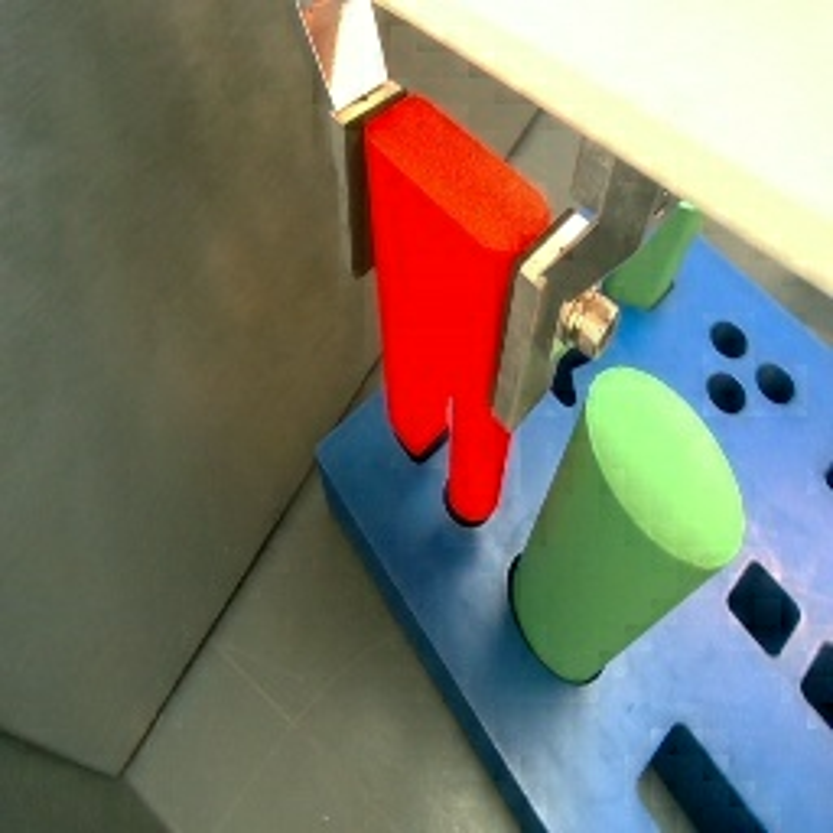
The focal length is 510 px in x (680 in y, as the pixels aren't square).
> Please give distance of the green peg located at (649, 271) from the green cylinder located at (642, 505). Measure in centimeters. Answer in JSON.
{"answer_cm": 16.9}
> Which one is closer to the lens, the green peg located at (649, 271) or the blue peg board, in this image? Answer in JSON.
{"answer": "blue peg board"}
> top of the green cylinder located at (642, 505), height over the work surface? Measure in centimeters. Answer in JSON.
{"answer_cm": 14.9}
